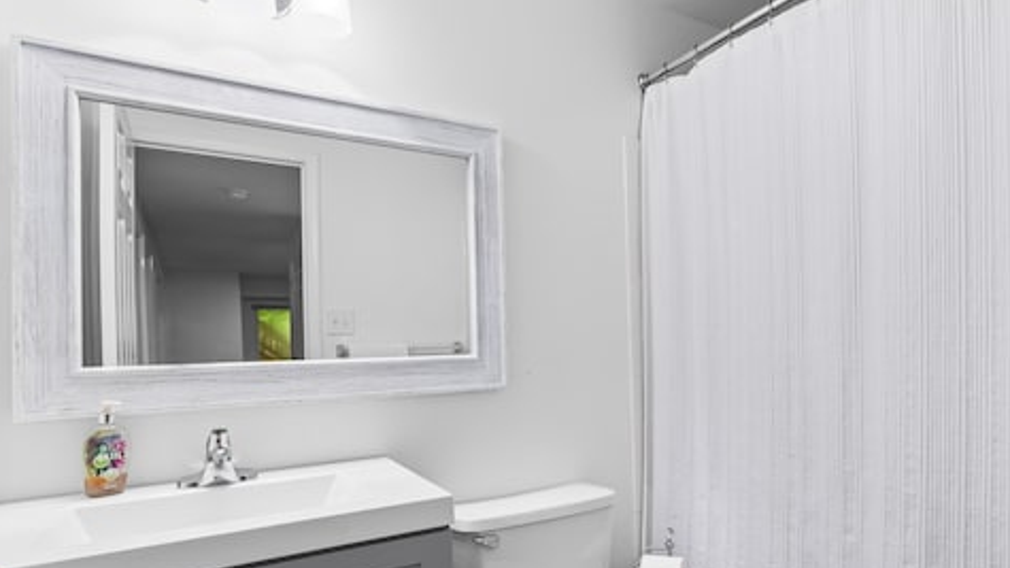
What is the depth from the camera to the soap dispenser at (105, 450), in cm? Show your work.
Opposite edges: (104, 403), (106, 496)
Physical size across the line of sight ≈ 19.1 cm
Size in pixels = √((106 - 104)² + (496 - 403)²) = 93 px
Focal length ≈ 580 px
Distance = focal length · physical size / size in pixels = 580 · 19.1 / 93 = 119.1 cm
